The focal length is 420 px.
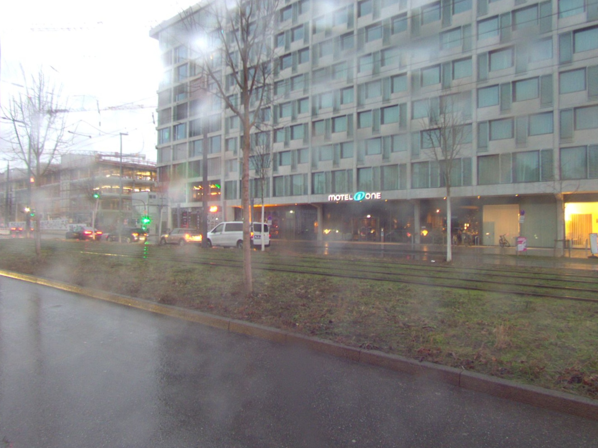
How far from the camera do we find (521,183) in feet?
110

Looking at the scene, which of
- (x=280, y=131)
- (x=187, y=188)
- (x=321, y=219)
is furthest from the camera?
(x=187, y=188)

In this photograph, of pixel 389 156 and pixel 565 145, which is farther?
pixel 389 156

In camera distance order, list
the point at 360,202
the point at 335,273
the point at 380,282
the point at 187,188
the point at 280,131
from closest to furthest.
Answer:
1. the point at 280,131
2. the point at 380,282
3. the point at 335,273
4. the point at 360,202
5. the point at 187,188

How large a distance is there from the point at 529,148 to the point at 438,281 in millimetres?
28507

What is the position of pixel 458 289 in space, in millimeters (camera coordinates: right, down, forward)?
(3173, 1276, 8544)

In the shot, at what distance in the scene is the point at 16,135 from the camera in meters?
13.2

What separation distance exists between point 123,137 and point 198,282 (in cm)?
2735

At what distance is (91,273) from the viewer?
11.5 m

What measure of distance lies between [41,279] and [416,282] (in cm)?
900

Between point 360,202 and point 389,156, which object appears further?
point 360,202

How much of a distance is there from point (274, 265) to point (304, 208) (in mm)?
35698

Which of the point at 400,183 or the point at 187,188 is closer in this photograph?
the point at 400,183

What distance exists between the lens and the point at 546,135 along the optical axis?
1280 inches

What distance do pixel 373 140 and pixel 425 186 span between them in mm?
7201

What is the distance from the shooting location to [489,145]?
35.0 metres

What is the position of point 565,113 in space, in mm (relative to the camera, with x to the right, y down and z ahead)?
(19915, -8063, 32154)

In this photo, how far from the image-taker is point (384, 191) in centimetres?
4081

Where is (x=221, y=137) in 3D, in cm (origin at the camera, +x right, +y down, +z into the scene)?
(-1123, -1209, 5899)

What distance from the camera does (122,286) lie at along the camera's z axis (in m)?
8.79

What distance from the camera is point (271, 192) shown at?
49.7 m

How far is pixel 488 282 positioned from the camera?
961cm

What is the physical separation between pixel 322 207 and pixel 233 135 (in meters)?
16.1
